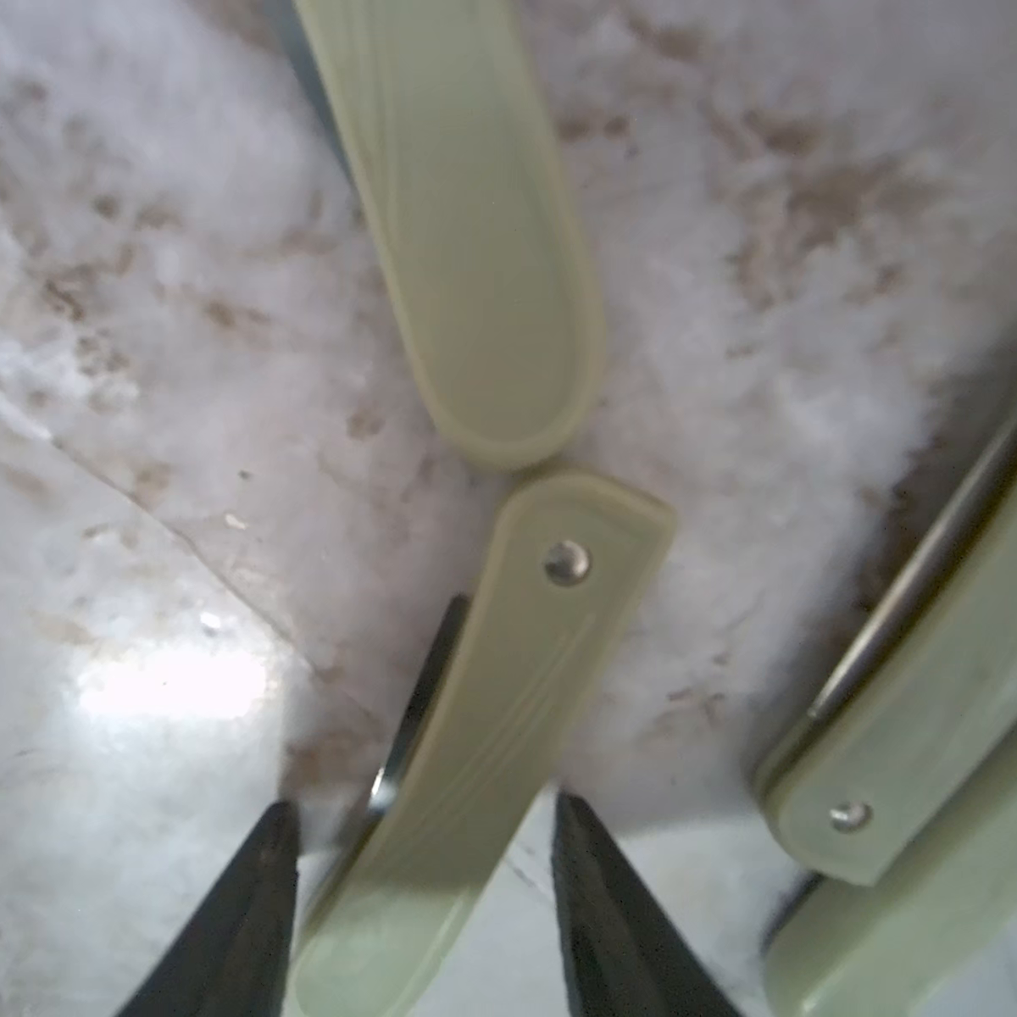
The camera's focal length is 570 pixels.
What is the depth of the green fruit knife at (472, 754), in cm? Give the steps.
Physical size: about 2.2 cm
Opposite edges: (404, 719), (542, 790)
Size in pixels = sqrt((542 - 404)^2 + (790 - 719)^2) = 155 px
Distance = focal length * physical size / size in pixels = 570 * 2.2 / 155 = 8.1 cm
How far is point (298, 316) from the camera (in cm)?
7.1
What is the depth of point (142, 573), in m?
0.082
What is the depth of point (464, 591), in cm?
8.3
